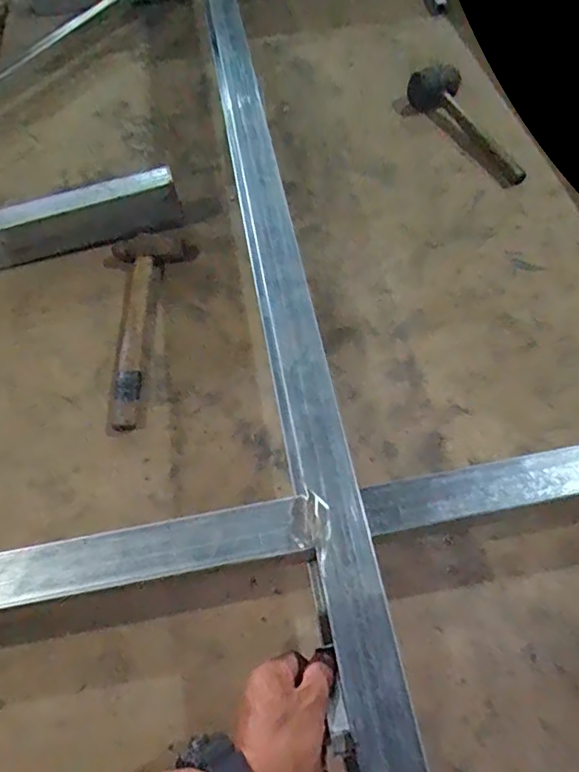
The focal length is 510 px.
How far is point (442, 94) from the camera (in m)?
0.968
